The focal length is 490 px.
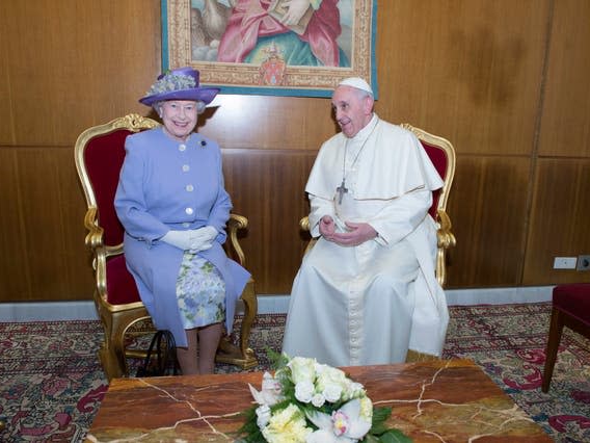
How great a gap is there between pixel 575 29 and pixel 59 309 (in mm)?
4559

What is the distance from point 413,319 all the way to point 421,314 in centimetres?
5

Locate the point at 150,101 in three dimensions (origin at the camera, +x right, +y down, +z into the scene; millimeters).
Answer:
(-747, -619, 2557)

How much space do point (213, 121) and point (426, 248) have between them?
5.96 ft

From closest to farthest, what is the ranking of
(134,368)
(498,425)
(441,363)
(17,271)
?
(498,425)
(441,363)
(134,368)
(17,271)

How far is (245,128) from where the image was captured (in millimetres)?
3658

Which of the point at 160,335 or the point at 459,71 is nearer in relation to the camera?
the point at 160,335

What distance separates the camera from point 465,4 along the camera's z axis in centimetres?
366

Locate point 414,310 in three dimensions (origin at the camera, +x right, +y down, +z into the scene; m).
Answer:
(0.65, 0.48, 2.66)

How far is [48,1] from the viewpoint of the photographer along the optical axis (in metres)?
3.32

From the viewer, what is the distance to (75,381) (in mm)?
2860

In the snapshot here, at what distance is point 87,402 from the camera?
8.65 feet

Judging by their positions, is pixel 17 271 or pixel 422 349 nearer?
pixel 422 349

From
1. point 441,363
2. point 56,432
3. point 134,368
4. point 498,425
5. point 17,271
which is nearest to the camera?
point 498,425

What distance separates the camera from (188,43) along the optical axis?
11.3ft

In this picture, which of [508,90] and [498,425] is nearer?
[498,425]

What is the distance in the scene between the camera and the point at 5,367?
3.01m

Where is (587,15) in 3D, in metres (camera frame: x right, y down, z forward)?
(2.30, -1.62, 3.81)

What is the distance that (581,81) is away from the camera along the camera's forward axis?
3918 mm

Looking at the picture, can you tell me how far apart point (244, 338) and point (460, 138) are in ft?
7.51

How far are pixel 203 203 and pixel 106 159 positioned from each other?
0.70 meters

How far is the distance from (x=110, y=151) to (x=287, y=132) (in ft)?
4.27

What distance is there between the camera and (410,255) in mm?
2754
